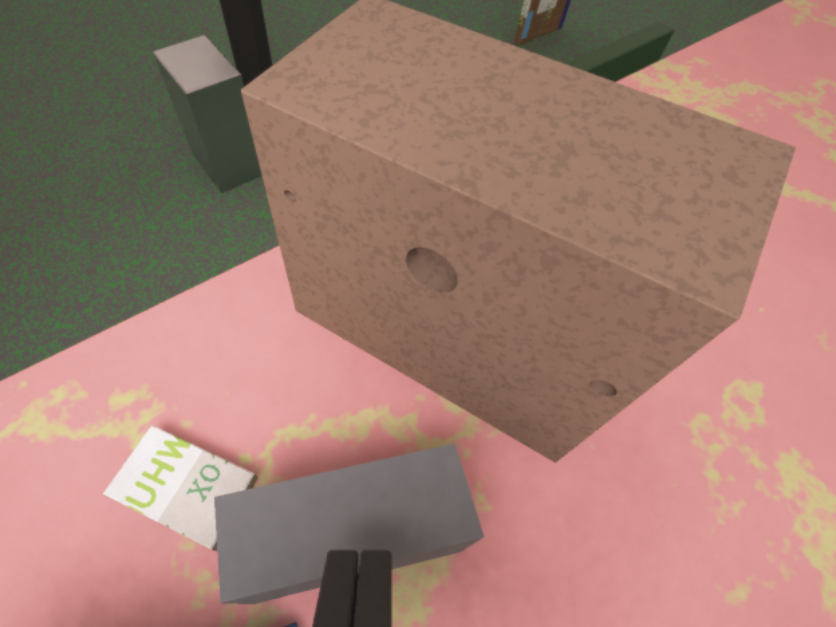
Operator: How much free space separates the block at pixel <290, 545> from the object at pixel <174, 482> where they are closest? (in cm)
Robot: 0.4 cm.
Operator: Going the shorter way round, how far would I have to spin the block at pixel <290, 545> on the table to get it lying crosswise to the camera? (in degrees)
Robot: 15 degrees.
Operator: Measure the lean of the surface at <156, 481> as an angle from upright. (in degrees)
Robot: 90 degrees.
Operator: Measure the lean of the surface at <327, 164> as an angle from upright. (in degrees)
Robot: 0 degrees.
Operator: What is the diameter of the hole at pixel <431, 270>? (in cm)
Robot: 2.2 cm.
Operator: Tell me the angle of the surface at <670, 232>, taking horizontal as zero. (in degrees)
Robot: 0 degrees.
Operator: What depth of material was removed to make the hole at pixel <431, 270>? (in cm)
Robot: 0.8 cm.
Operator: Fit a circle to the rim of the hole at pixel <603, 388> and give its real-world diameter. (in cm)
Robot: 0.9 cm.
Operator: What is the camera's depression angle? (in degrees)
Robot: 56 degrees.
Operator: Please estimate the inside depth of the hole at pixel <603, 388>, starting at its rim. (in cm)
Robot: 0.4 cm.
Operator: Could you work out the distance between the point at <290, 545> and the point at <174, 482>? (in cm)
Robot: 8.2 cm.
